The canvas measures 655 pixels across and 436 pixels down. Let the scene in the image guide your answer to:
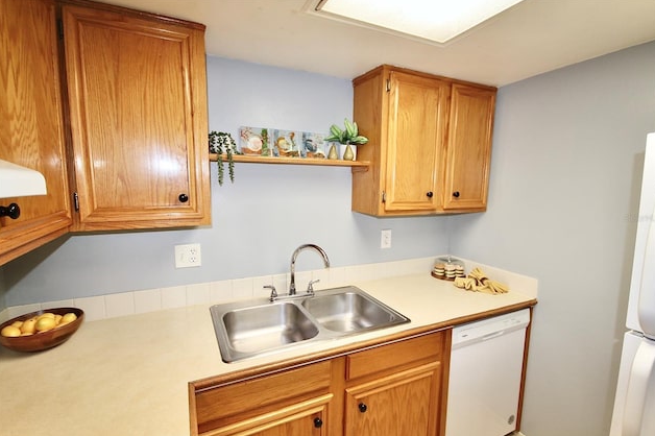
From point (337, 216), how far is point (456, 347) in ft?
3.18

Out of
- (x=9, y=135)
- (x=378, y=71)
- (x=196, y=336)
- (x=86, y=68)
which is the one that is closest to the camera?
(x=9, y=135)

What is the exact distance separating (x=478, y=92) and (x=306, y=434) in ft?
6.70

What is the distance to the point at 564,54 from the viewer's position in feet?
4.76

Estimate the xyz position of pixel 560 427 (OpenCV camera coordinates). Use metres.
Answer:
(1.26, 1.13, 1.66)

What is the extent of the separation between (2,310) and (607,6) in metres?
2.56

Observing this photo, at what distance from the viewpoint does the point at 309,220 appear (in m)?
1.86

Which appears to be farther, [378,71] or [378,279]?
[378,279]

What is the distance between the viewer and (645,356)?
104 cm

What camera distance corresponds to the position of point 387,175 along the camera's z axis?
5.58 feet

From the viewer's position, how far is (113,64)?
1137 millimetres

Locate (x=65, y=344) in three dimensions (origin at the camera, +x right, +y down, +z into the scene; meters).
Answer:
(-1.05, 0.51, 1.23)

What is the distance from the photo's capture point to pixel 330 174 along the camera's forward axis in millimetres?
1887

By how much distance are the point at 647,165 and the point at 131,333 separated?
2.08m

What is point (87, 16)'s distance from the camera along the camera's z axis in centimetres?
109

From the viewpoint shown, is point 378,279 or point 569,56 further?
point 378,279

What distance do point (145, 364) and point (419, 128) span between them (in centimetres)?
170

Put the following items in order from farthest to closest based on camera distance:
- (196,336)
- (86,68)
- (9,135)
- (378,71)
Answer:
(378,71) > (196,336) > (86,68) > (9,135)

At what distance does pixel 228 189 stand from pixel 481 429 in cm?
193

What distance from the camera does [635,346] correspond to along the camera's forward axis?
1108 millimetres

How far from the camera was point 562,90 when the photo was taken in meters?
1.61

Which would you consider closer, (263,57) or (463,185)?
(263,57)

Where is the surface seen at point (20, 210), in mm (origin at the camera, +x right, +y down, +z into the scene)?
(-787, -20, 789)
